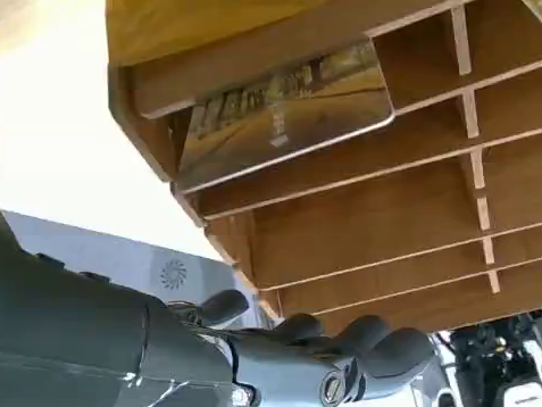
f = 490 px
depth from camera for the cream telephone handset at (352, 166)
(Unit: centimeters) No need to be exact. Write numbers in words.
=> no cream telephone handset in view
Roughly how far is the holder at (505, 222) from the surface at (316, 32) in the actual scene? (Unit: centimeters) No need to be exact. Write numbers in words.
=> twelve centimetres
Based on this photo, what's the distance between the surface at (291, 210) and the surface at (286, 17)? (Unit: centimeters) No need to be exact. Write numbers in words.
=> eleven centimetres
